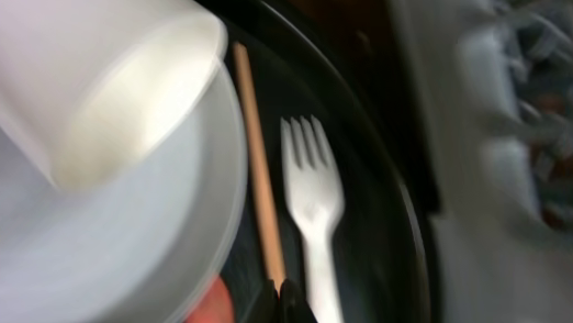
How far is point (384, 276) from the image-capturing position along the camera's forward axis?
0.608 feet

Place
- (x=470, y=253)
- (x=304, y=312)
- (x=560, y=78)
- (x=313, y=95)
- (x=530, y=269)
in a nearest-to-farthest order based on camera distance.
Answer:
(x=304, y=312) → (x=560, y=78) → (x=530, y=269) → (x=470, y=253) → (x=313, y=95)

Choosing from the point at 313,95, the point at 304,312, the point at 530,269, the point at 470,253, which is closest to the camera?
the point at 304,312

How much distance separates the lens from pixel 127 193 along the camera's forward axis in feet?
0.52

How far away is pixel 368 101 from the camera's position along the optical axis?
16.9 centimetres

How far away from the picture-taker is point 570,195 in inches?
4.56

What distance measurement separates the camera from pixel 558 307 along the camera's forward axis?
0.405 feet

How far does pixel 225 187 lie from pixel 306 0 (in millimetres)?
105

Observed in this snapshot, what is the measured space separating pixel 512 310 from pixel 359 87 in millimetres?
114

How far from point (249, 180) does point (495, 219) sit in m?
0.11

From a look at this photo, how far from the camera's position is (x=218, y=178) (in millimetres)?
159

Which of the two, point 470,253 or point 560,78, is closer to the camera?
point 560,78

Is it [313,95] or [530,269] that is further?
[313,95]

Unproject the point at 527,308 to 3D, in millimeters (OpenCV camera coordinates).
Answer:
(93, 56, 135)

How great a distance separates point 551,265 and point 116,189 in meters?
0.17

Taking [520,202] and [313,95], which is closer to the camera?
[520,202]

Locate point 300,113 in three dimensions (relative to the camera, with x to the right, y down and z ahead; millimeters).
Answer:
(7, -24, 178)

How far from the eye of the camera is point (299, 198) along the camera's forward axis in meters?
0.17

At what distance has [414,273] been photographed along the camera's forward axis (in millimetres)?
178

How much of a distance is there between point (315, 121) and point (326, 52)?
0.03m

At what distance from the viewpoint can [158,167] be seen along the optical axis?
16.3 centimetres

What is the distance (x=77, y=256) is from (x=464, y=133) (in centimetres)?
17.3

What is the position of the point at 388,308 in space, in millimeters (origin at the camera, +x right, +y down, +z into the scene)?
(53, 77, 185)
